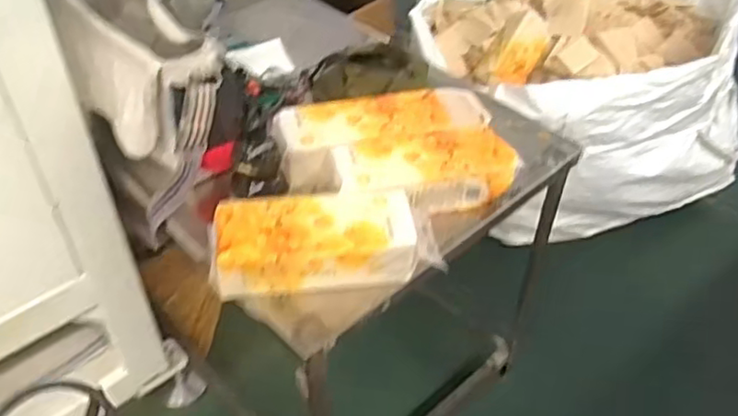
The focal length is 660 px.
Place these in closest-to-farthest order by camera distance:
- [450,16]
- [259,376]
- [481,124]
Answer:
1. [481,124]
2. [259,376]
3. [450,16]

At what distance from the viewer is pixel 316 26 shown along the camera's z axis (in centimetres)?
194.9

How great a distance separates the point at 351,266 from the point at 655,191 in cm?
163.0

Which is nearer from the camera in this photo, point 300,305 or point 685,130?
point 300,305

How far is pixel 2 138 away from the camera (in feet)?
3.667

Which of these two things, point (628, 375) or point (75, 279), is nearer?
point (75, 279)

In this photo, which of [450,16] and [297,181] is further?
[450,16]

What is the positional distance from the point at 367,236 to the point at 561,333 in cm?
97.0

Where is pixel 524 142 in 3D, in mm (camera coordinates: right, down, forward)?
(326, -137, 1368)

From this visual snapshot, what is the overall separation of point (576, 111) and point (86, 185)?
136.1 cm

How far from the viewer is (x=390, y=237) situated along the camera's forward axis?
3.342ft

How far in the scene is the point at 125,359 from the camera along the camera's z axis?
5.256ft

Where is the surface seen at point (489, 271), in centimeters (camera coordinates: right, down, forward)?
(41.1, 21.9, 224.4)

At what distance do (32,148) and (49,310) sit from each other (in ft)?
1.333

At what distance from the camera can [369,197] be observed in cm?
109.2

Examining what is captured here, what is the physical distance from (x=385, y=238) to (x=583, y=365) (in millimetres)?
952

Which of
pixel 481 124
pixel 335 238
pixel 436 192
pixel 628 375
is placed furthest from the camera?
pixel 628 375

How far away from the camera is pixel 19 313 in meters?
1.337

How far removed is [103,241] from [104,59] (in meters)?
0.415

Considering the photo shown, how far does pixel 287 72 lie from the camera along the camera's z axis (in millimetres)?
1440

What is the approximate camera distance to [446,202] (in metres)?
1.169

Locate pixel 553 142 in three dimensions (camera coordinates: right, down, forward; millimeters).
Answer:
(380, -136, 1350)

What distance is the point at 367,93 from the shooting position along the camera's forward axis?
133.3 centimetres
